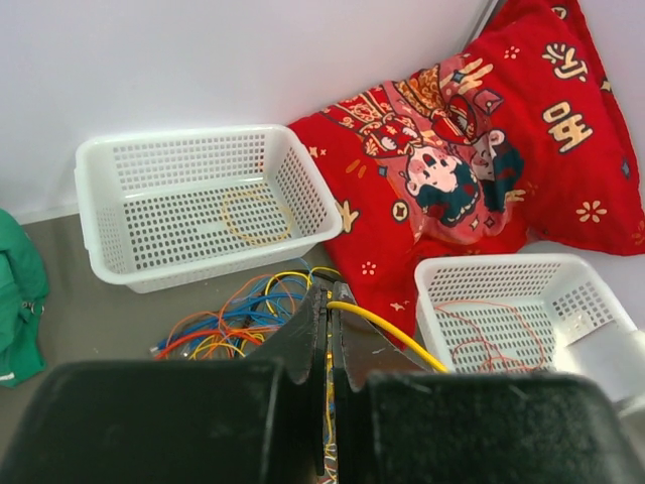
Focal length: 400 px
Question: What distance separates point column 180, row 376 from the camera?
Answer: 1.3 inches

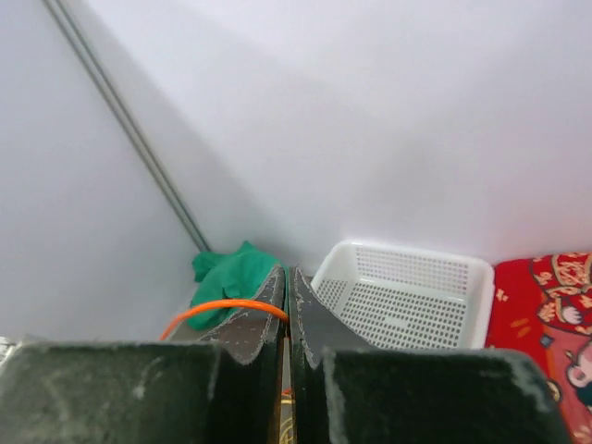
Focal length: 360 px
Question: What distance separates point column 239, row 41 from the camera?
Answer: 25.4 inches

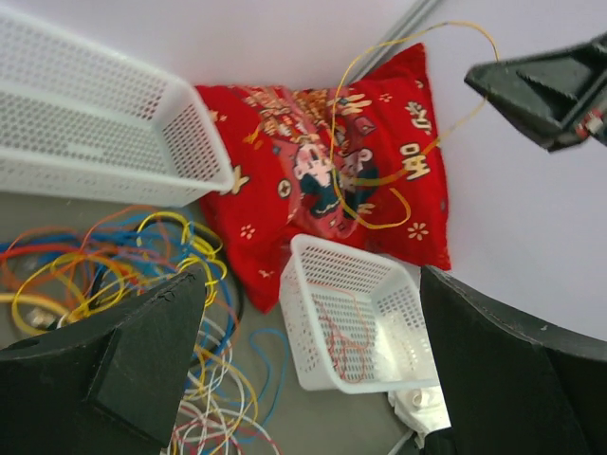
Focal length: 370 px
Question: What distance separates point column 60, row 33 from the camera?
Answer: 20.5 inches

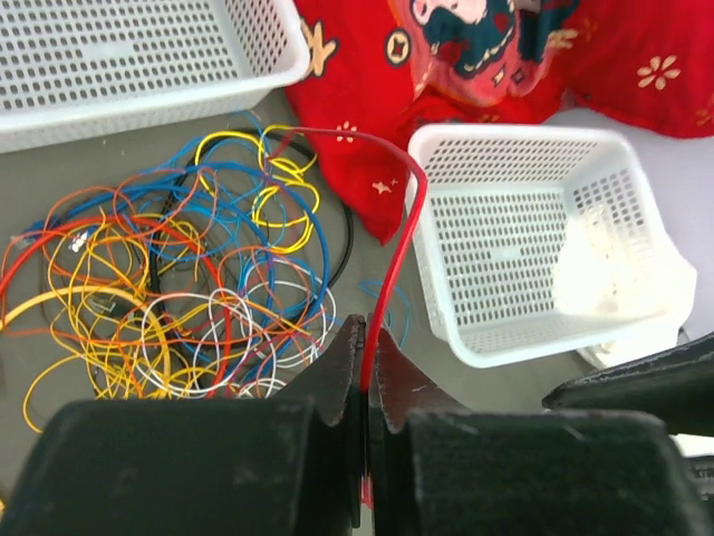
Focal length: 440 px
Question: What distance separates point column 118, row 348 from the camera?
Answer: 16.0 inches

